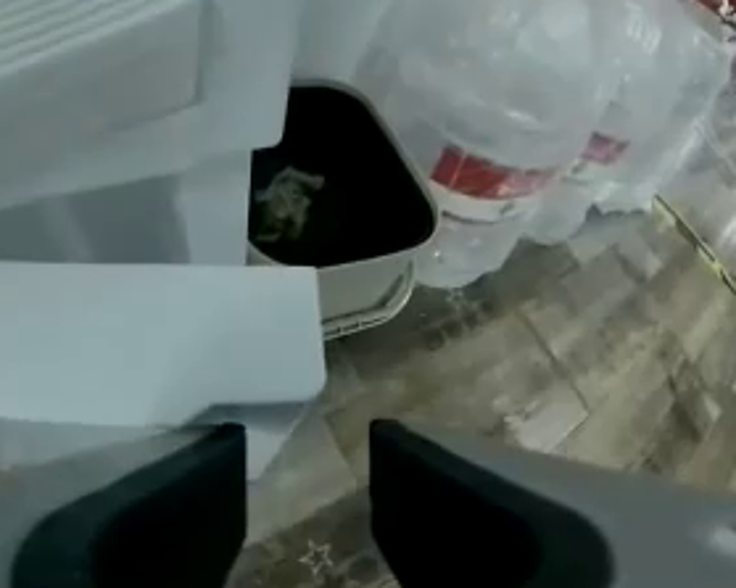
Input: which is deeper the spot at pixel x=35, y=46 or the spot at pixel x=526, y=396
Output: The spot at pixel x=526, y=396.
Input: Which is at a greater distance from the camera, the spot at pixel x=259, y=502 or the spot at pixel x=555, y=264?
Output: The spot at pixel x=555, y=264.
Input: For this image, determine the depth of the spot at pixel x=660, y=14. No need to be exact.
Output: About 399 mm.
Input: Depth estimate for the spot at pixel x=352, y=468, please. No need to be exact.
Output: About 458 mm.
